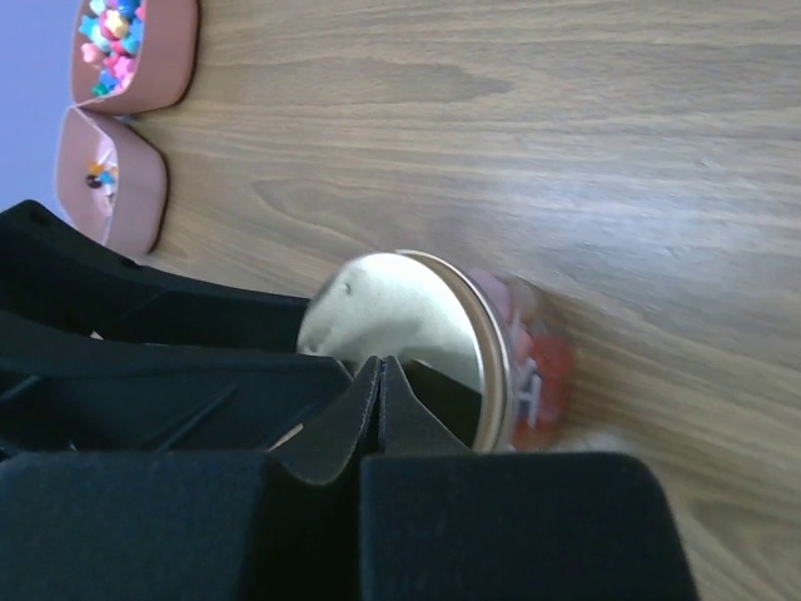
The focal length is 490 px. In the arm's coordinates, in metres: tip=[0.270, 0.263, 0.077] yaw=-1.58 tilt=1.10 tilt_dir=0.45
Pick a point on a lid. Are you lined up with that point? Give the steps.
Lid: at (388, 306)
Spot straight below the gripper: (504, 356)
Error right in the image: about -0.001 m
Error up in the image: about 0.019 m
Image right, in the arm's axes = (cos(yaw), sin(yaw)) = (cos(-1.58), sin(-1.58)) = (-0.009, -1.000)
Image up, in the arm's axes = (-sin(yaw), cos(yaw)) = (1.000, -0.009)
Move = error right * image right + error up * image up = -0.001 * (-0.009, -1.000) + 0.019 * (1.000, -0.009) = (0.019, 0.001) m
New position = tip + move = (0.270, 0.263) + (0.019, 0.001) = (0.289, 0.264) m
Distance to move = sqrt(0.019^2 + 0.001^2) = 0.019 m
Lined up (within 0.02 m)? 0.019 < 0.02, so yes
